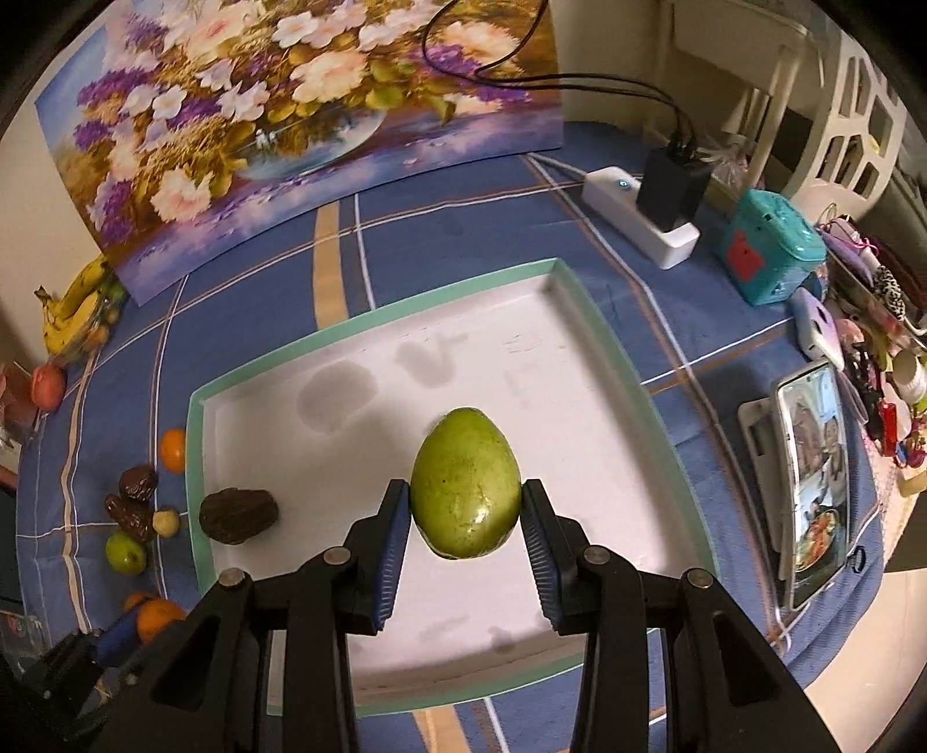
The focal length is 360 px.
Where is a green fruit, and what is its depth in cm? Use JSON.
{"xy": [464, 490], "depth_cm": 10.1}
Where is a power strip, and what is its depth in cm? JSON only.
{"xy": [609, 189], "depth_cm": 26.2}
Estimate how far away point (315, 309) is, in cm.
25.9
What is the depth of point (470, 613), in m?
0.169
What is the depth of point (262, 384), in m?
0.235
